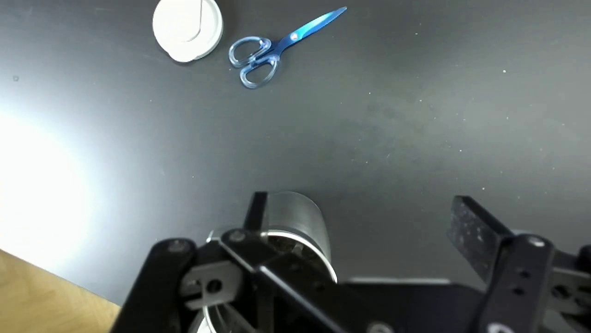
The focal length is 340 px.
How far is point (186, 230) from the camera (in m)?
0.442
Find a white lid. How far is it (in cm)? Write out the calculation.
Location: (187, 23)
Edge pixels: (153, 31), (222, 31)
Size in the image = 222 - 153 = 69 px
Physical size ≈ 8.5 cm
Depth = focal length * physical size / size in the image = 340 * 8.5 / 69 = 41.9 cm
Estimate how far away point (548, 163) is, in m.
0.433
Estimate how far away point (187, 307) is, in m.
0.107
